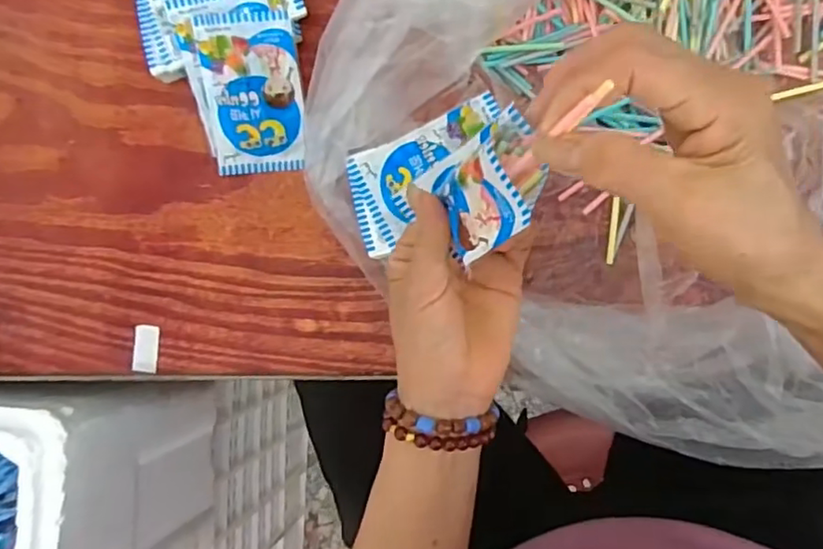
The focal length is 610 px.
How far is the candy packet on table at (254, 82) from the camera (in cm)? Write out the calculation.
Endpoints: (240, 8), (262, 174)
True size: about 11.2 cm
Apparent size = sqrt((262 - 240)^2 + (174 - 8)^2) = 167 px
Distance = focal length * true size / apparent size = 610 * 11.2 / 167 = 40.9 cm
